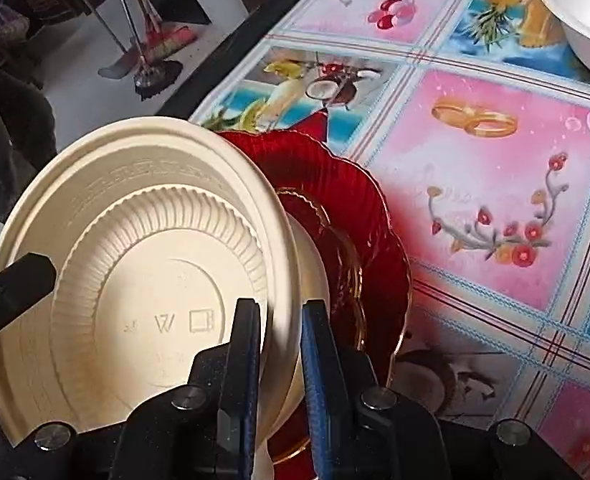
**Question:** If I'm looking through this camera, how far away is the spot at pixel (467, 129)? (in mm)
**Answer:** approx. 236 mm

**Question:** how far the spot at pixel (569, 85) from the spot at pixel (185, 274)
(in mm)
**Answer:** approx. 242 mm

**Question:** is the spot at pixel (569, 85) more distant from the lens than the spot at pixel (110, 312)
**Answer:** yes

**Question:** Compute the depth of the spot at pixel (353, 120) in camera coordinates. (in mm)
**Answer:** approx. 272 mm

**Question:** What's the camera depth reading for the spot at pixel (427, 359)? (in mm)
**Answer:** approx. 185 mm

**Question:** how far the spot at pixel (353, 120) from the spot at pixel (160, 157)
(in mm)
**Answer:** approx. 149 mm

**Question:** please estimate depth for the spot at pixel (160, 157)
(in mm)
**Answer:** approx. 161 mm

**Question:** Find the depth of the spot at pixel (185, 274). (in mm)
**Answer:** approx. 171 mm

